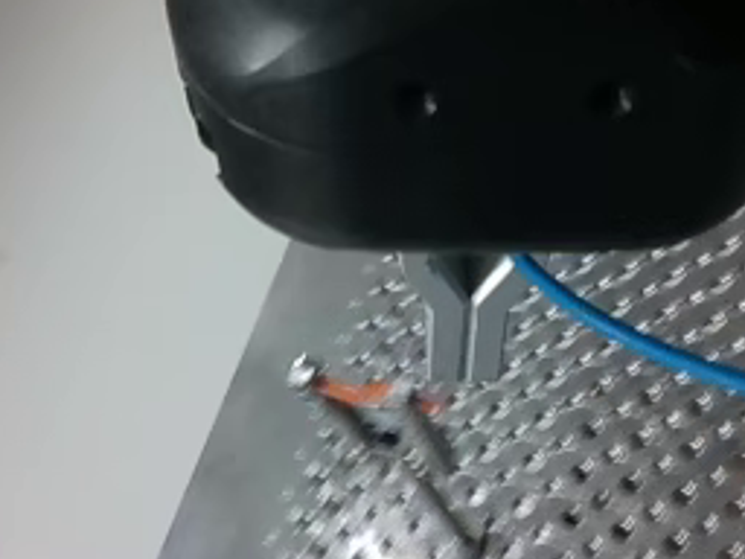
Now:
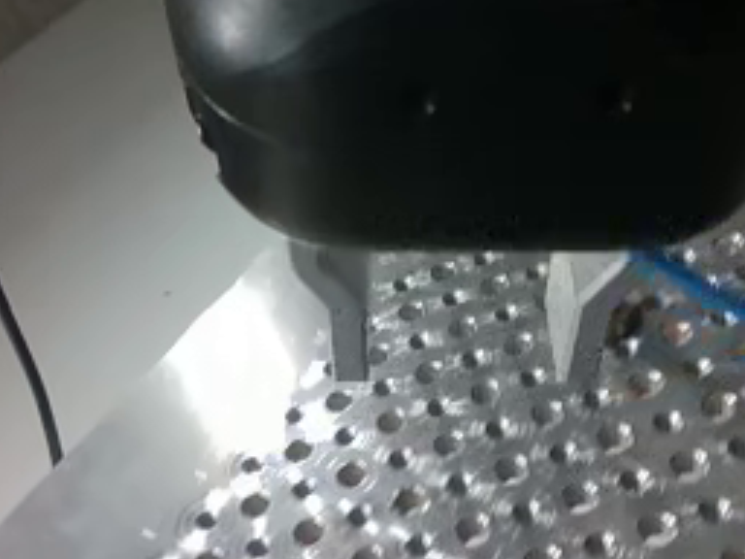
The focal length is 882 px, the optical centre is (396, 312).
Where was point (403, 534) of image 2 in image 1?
out of view
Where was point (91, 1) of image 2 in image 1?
out of view
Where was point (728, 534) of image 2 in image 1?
out of view
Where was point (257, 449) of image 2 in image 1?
out of view
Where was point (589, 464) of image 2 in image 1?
out of view
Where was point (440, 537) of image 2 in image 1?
out of view
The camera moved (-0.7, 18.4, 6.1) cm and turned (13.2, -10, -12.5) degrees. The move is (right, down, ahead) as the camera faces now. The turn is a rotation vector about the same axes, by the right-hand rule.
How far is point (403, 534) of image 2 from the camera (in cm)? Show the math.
Same point in image 1: out of view, so can't triangulate
Depth ≈ 23.2 cm
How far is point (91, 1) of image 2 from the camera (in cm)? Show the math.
Same point in image 1: out of view, so can't triangulate
Depth ≈ 257.6 cm
